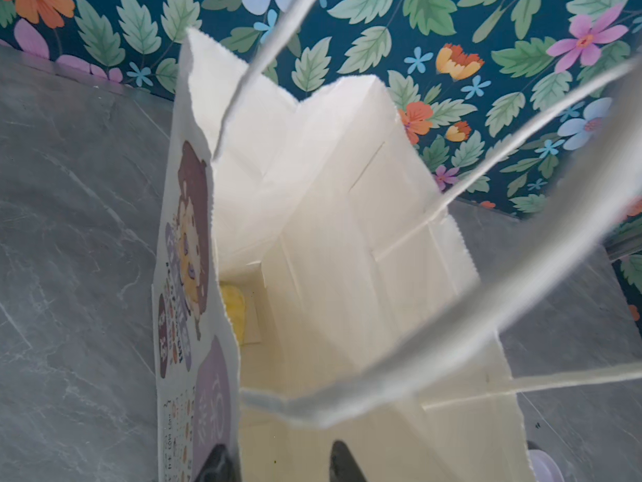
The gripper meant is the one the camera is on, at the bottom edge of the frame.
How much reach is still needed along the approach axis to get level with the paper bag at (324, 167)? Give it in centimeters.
15.3
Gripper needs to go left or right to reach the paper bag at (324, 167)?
right
